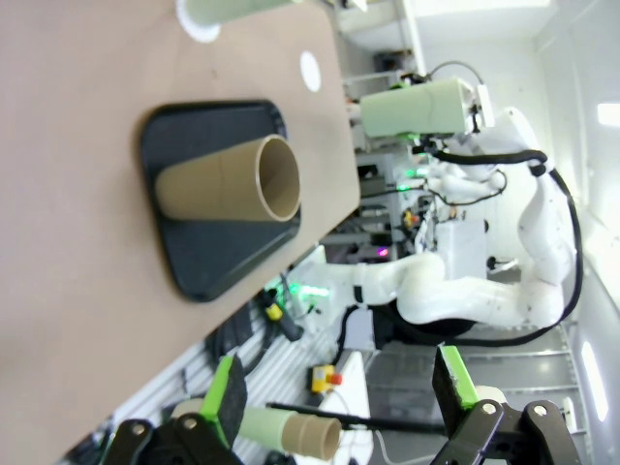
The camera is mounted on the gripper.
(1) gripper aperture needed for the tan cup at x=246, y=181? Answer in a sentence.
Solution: The width of the tan cup at x=246, y=181 is 72 mm.
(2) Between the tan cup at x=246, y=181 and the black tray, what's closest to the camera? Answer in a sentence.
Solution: Of the tan cup at x=246, y=181 and the black tray, the one in front from the camera's view is the tan cup.
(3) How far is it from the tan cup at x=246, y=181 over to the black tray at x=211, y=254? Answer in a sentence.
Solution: distance from the tan cup at x=246, y=181 to the black tray at x=211, y=254 is roughly 198 mm
